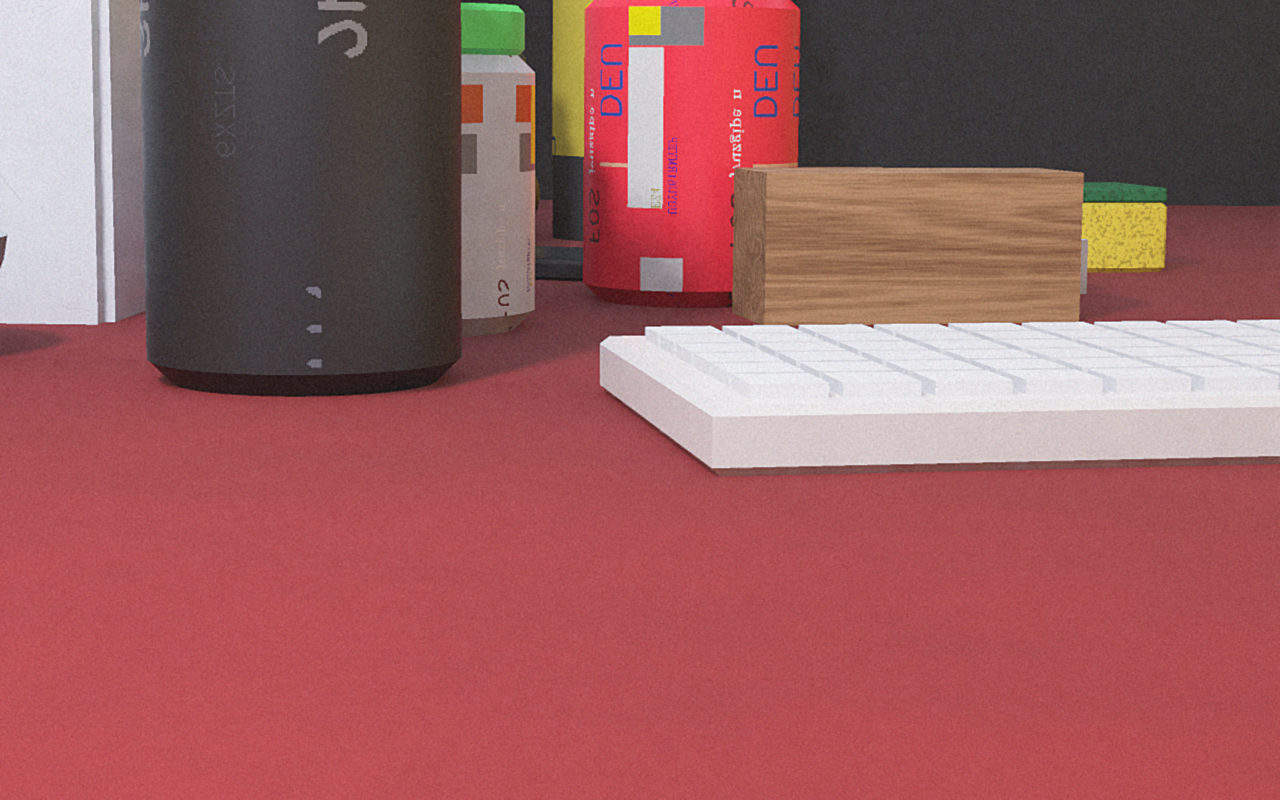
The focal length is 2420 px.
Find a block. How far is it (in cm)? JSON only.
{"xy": [906, 245], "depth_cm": 76.2}
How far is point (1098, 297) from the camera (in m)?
0.867
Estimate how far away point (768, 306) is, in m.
0.756
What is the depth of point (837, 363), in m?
0.511
